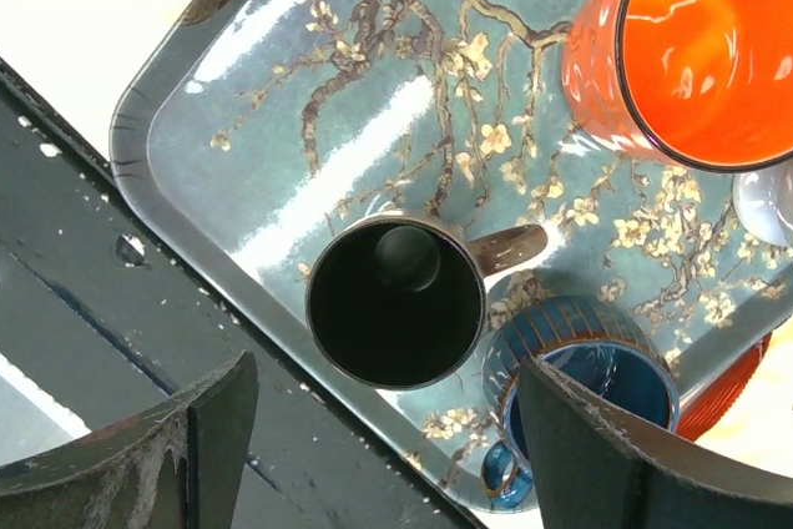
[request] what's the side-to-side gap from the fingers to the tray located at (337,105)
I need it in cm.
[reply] 2.7 cm left
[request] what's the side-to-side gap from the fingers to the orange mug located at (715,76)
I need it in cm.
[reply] 14.8 cm right
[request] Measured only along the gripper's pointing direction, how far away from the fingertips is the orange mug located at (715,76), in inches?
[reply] ~6.0 in
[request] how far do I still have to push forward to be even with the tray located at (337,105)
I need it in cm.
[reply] ~16.0 cm
